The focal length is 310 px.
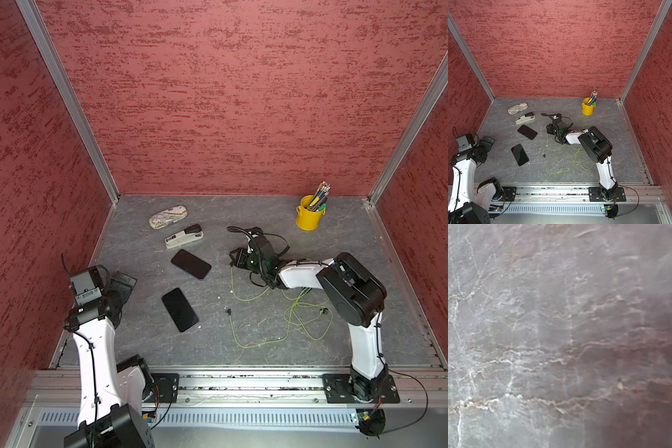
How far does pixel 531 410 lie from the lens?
14.6cm

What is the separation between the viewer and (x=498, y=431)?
0.495 ft

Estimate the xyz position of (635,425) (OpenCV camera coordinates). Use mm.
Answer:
(26, 31, 125)

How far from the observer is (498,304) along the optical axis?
0.551 feet

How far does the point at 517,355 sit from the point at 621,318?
53mm

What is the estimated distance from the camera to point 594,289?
0.470 feet

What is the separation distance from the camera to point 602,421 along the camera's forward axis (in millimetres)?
130

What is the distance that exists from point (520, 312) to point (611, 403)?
62 millimetres

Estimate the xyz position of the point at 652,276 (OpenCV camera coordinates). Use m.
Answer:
(0.035, -0.023, 0.133)

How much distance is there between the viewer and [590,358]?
0.138 meters

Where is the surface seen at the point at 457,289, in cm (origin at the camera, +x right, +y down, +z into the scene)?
(-6.6, -2.8, 18.7)

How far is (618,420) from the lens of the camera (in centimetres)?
12.7

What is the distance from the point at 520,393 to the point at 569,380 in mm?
27

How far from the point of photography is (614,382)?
13.1cm

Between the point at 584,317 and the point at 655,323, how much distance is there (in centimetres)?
2.9

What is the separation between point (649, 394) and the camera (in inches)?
4.91
